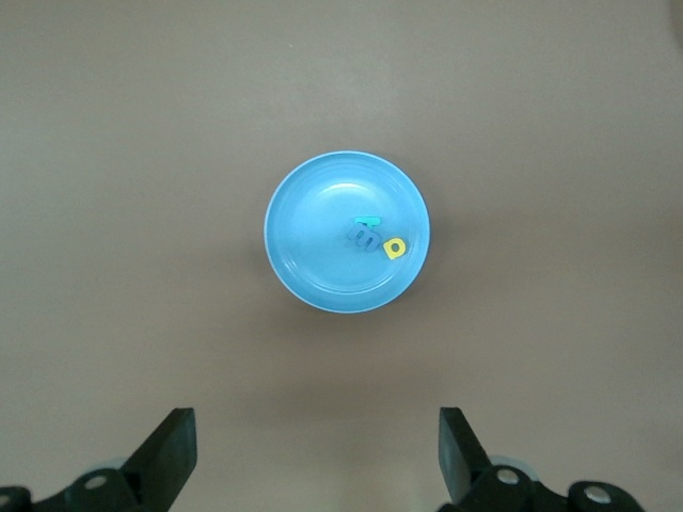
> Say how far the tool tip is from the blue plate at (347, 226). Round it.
36 cm
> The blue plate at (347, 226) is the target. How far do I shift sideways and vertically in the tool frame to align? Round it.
right 1 cm, then up 7 cm
